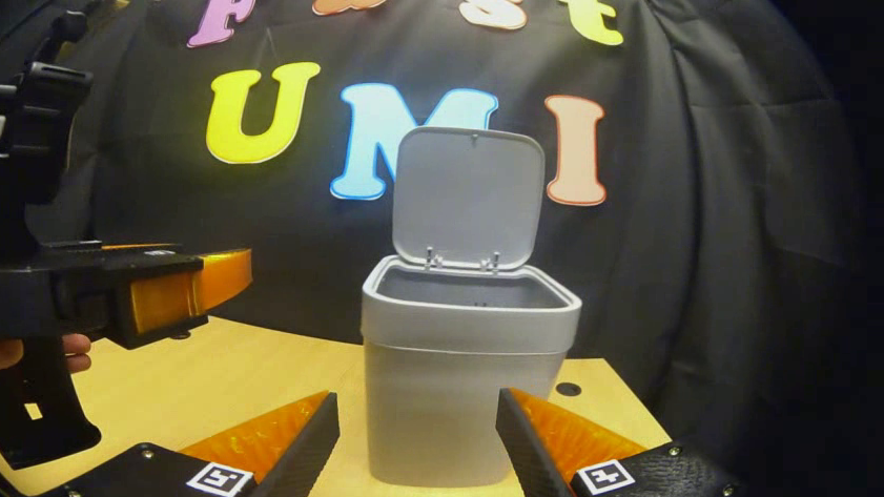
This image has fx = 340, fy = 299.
The lid seen at (469, 168) has a width of 199 millimeters.
For the lid seen at (469, 168) versus the pale grey desktop bin, closer to the camera is the pale grey desktop bin.
